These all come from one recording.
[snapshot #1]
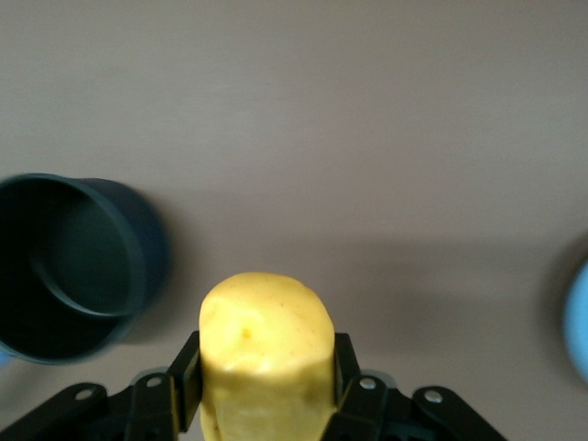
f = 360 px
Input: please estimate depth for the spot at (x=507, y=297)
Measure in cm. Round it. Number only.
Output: 37
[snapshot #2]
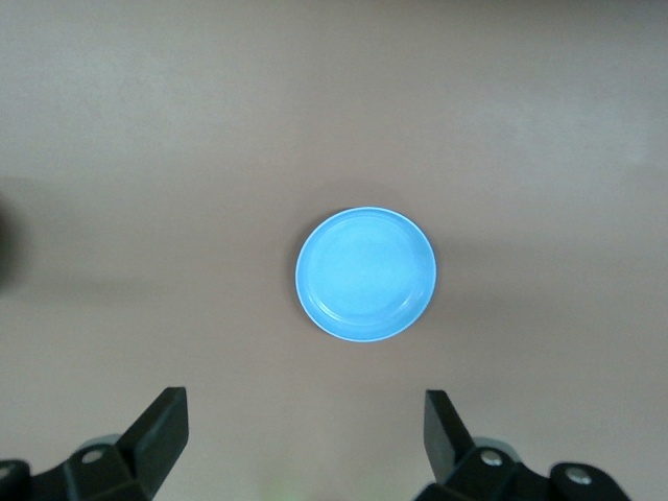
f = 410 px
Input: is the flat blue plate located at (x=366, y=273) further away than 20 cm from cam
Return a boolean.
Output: true
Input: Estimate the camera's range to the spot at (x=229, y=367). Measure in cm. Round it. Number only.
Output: 61
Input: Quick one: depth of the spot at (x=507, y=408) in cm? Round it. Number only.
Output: 66
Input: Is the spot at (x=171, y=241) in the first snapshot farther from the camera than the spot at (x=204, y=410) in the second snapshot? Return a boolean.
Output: false
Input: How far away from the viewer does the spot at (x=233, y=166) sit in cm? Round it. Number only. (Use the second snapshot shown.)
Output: 54
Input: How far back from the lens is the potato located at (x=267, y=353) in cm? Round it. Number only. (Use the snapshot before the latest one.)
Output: 13
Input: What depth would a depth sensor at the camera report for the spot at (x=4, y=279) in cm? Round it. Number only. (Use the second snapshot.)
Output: 56
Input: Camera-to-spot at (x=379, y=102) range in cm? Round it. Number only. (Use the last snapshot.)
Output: 54
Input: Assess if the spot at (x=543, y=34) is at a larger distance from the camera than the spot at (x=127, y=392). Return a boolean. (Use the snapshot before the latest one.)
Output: true
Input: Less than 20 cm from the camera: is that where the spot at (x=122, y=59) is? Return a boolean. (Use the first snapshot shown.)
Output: false
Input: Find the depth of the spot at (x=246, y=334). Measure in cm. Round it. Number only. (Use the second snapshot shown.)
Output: 60
